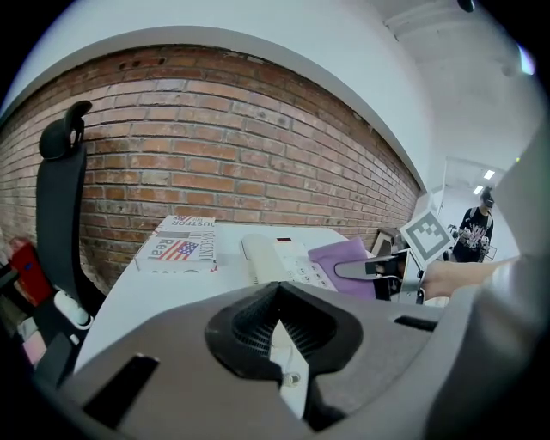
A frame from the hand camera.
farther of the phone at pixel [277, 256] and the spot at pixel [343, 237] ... the spot at pixel [343, 237]
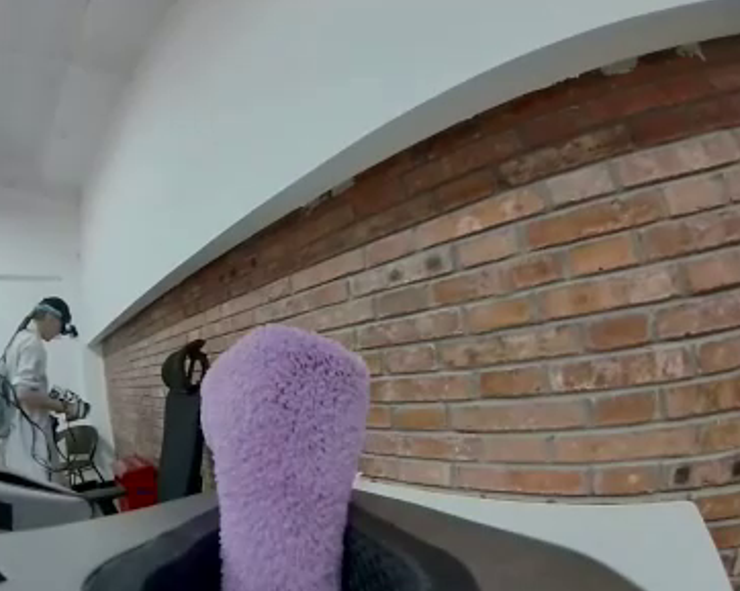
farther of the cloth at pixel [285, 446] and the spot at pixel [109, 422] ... the spot at pixel [109, 422]
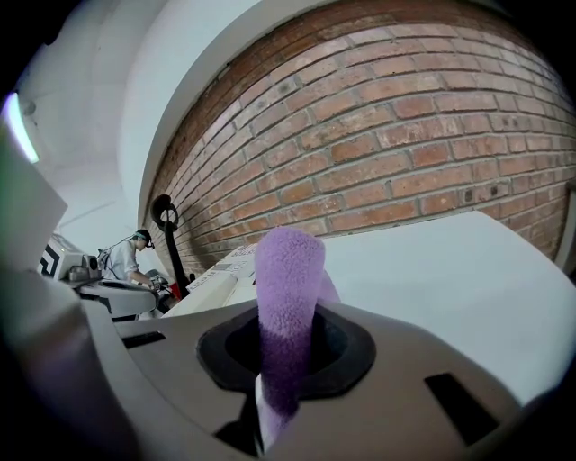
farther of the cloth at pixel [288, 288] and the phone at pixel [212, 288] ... the phone
